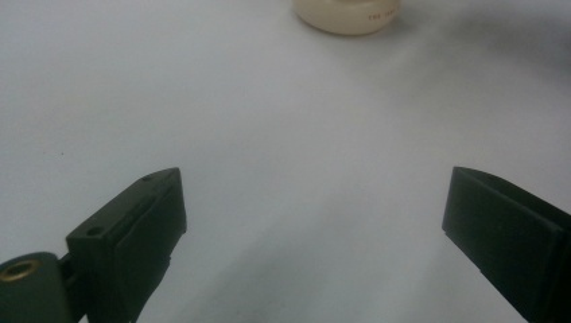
Judging by depth only, is the spot at pixel column 213, row 20 nearer to the viewer than the spot at pixel column 427, row 162? Format: JSON
=> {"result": false}
Find the depth of the spot at pixel column 57, row 143. (Unit: centimeters) Format: JSON
=> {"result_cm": 17.4}
In this picture, how far from the camera is the spot at pixel column 408, row 163? (Unit: centimeters) Format: JSON
=> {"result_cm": 17.7}
The spot at pixel column 132, row 217 nearer to the lens than the spot at pixel column 344, row 295? Format: JSON
=> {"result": true}
What's the camera's distance to the spot at pixel column 51, row 82? (Unit: centimeters) Format: JSON
=> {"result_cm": 20.8}
